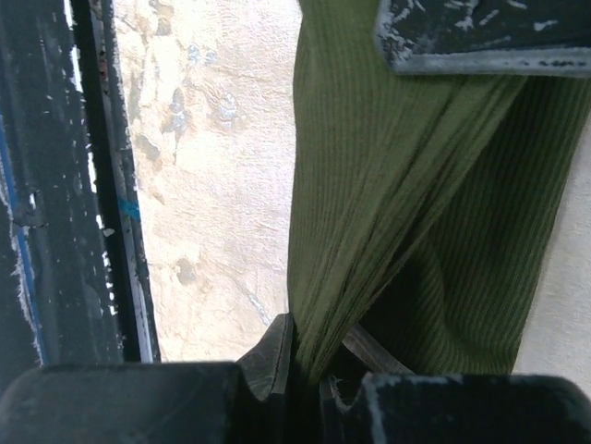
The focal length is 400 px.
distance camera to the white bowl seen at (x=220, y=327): Not visible.
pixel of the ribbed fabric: (x=391, y=185)
